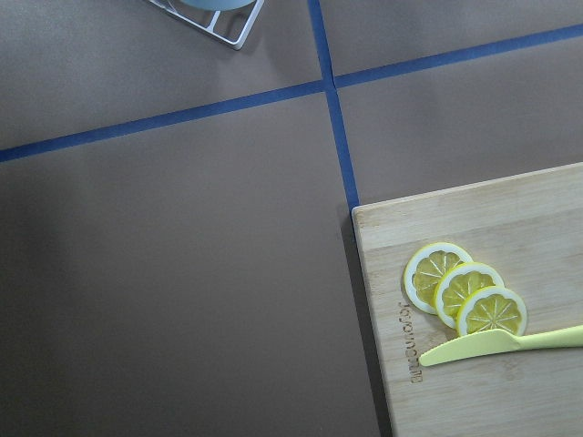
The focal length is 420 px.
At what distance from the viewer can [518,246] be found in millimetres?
340

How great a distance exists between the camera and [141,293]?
36.2 centimetres

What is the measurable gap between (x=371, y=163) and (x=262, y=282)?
136mm

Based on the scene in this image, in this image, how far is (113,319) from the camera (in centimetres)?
36.3

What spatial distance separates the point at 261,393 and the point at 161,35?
0.314 metres

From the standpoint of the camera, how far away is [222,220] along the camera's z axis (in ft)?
1.179

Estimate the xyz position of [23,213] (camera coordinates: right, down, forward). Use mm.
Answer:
(-229, -6, 361)

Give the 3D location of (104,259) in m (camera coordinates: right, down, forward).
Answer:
(-0.160, 0.032, 0.362)

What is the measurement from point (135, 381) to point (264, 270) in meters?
0.146

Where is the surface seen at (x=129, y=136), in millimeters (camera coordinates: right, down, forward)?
(-136, -72, 357)

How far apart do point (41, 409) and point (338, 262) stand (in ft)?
0.940

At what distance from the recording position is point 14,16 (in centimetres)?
35.3

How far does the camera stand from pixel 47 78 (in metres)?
0.355

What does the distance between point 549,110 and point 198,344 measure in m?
0.354

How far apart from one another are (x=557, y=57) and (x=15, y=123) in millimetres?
456

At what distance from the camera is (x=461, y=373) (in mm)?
347

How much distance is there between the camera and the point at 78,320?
1.192 ft

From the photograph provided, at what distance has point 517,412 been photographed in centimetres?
34.8
